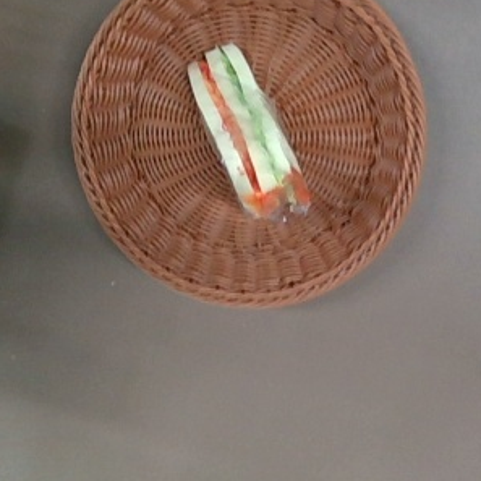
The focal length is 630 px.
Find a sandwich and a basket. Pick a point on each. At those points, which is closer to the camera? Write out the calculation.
Sandwich: at (248, 149), depth ≈ 46.9 cm
Basket: at (146, 214), depth ≈ 56.7 cm
Compare the depths: 46.9 < 56.7
Answer: sandwich
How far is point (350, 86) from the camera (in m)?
0.543
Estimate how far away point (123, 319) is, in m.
0.628
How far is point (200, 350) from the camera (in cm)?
63.2
